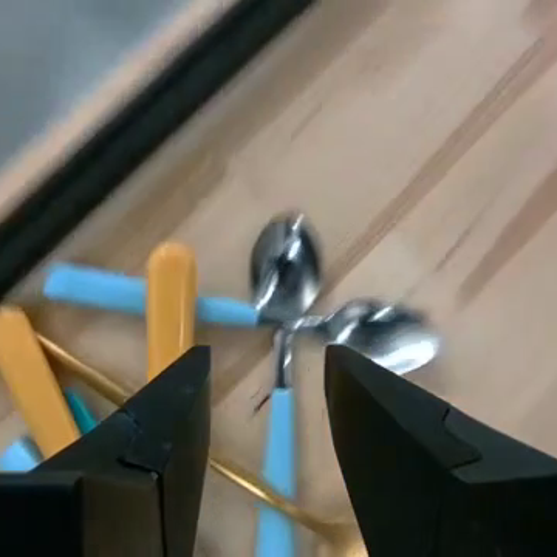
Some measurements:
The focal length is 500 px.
**How far do the arm's fingertips sit from the slim orange-handled utensil at column 11, row 338? Report lengths in centimetres.**
12.9

**Which way should the end effector shift to line up with the light-blue handle at column 79, row 285, left or right?**
left

**Is the orange handle at column 172, row 279 located on the left relative to the gripper in this image?**
yes

**If the end effector travels 6.1 centimeters straight along where it's pointed, does it stop short of the orange handle at column 172, row 279?**
yes

**how far ahead along the gripper direction is the light-blue handle at column 79, row 285
Report lengths in centimetres.**
9.0

